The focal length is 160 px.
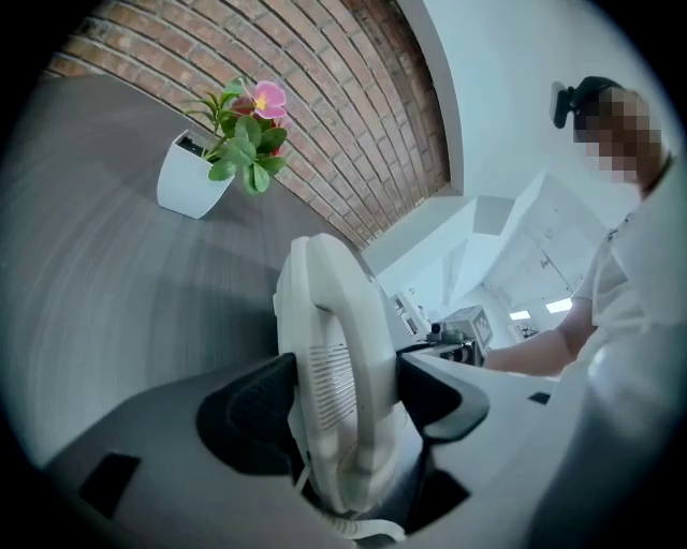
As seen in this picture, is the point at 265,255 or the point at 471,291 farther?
the point at 471,291

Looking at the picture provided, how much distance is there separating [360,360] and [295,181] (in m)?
0.599

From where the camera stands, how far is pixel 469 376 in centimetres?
6.2

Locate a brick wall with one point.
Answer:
[323, 119]

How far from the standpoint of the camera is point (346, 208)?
696mm

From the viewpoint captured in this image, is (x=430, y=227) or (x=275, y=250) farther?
(x=430, y=227)

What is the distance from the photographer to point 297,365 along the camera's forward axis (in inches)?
3.94

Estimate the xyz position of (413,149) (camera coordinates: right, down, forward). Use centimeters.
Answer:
(30.2, -54.6, 56.4)

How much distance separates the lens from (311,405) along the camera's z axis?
9.2 centimetres

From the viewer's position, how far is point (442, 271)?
1.993 metres

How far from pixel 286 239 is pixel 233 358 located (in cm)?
23.1

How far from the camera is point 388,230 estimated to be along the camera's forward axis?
926 millimetres

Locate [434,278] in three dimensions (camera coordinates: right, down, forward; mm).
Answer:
(1218, 37, 2022)

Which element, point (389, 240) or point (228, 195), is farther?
point (389, 240)

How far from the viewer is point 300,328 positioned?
4.14 inches

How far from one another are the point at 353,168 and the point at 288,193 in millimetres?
271

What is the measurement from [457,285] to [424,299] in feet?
2.097

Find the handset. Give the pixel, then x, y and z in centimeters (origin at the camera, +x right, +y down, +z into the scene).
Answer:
(373, 370), at (1.8, 5.8, 9.0)

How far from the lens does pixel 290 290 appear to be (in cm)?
11.4
